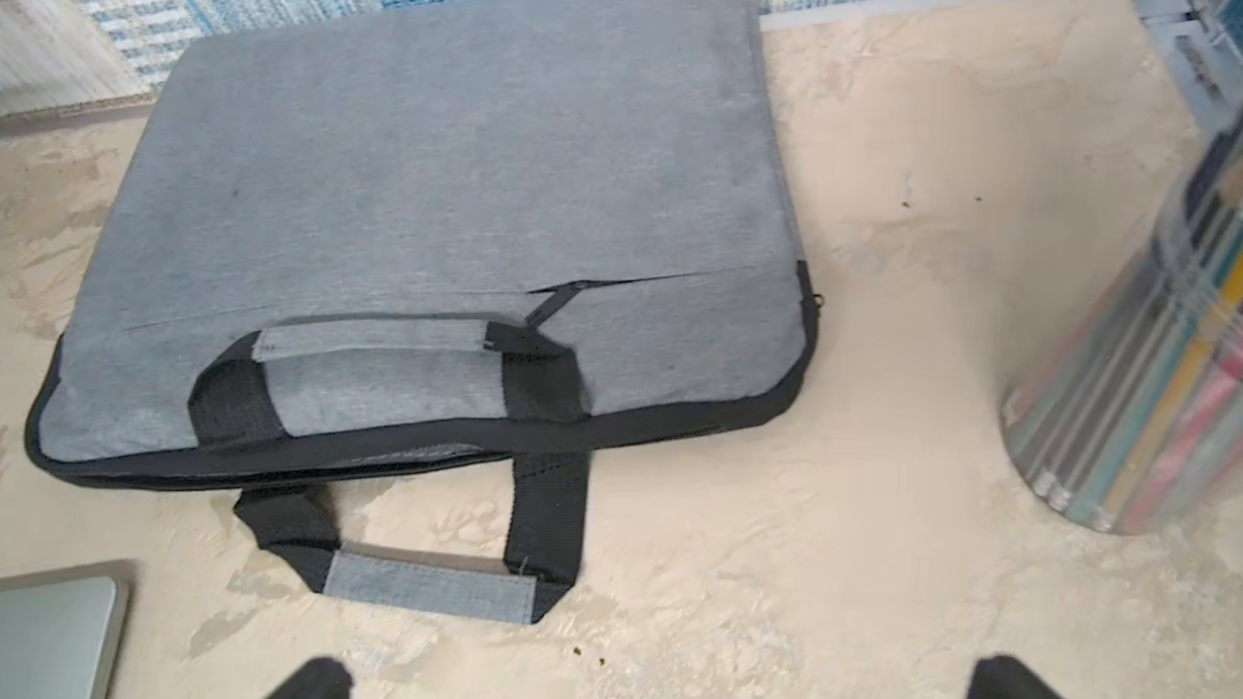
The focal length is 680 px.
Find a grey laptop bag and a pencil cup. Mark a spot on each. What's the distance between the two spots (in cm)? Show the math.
Grey laptop bag: at (448, 245), depth ~ 36.9 cm
Pencil cup: at (1183, 388), depth ~ 20.8 cm
Gap in the image plane ~ 28.4 cm
Depth gap = 36.9 - 20.8 = 16.1 cm
Straight-line distance = sqrt(gap in the image plane**2 + depth gap**2) = sqrt(28.4**2 + 16.1**2) = 32.6 cm
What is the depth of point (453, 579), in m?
0.310
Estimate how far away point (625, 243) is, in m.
0.359
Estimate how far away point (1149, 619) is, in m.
0.282
